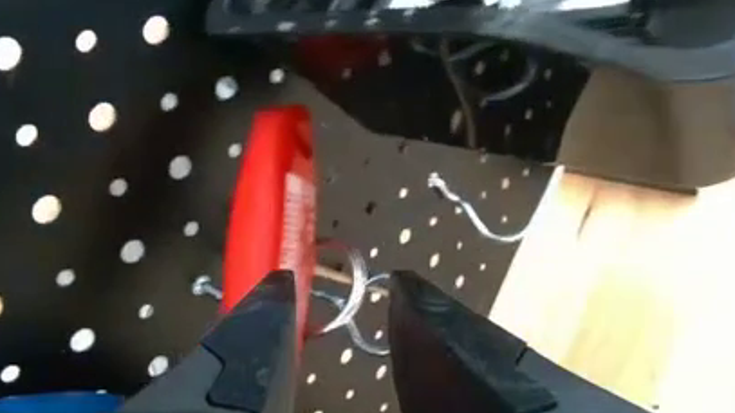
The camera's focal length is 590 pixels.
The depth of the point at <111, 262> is 14.2 centimetres.
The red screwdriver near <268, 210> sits 12.4 centimetres from the camera.
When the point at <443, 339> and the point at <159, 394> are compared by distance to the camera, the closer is the point at <159, 394>.
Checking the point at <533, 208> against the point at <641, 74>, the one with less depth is the point at <641, 74>.
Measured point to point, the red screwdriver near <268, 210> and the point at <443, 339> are 5.7 centimetres apart.
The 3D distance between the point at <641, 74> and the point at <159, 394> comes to 8.2 centimetres.
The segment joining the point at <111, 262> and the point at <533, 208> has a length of 21.7 centimetres.
